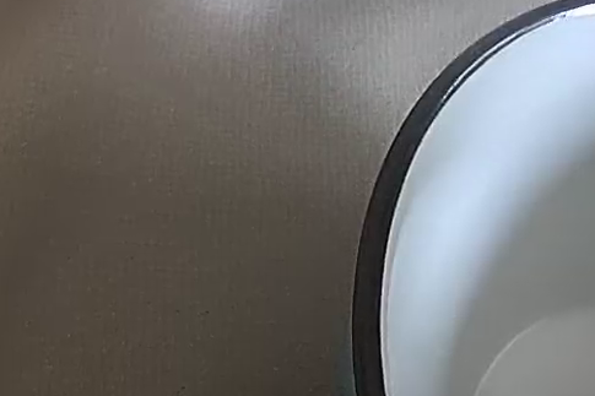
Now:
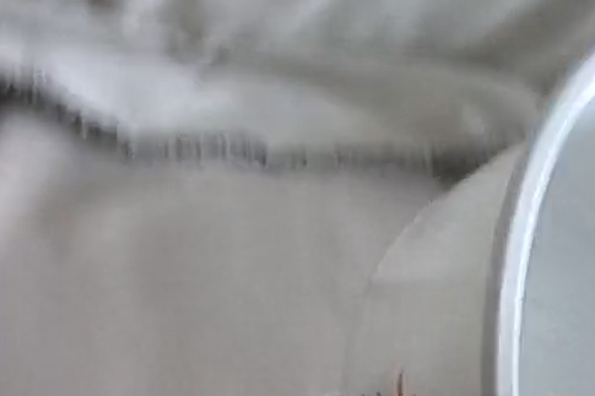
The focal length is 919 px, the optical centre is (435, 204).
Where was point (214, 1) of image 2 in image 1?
out of view
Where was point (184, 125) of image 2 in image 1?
out of view
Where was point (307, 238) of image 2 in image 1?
out of view
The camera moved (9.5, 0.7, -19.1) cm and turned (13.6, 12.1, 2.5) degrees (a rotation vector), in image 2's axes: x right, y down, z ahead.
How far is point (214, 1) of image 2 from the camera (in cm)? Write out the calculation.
In image 1: out of view, so can't triangulate
Estimated depth ≈ 52.1 cm
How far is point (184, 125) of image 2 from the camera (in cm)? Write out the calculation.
In image 1: out of view, so can't triangulate
Estimated depth ≈ 47.0 cm
